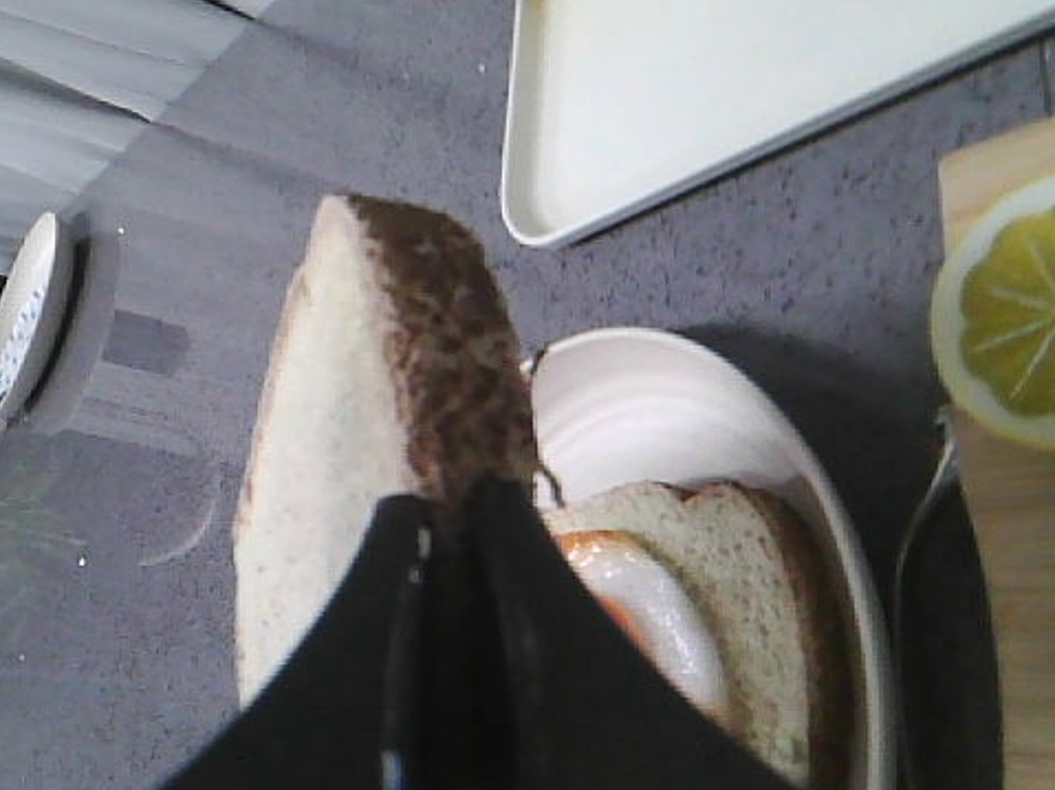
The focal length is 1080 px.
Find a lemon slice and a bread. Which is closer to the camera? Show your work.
Lemon slice: at (1045, 295), depth ≈ 22.1 cm
Bread: at (393, 388), depth ≈ 12.2 cm
Comparison: 12.2 < 22.1
Closer: bread
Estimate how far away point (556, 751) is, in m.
0.068
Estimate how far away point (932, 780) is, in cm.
22.4
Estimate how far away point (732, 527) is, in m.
0.259
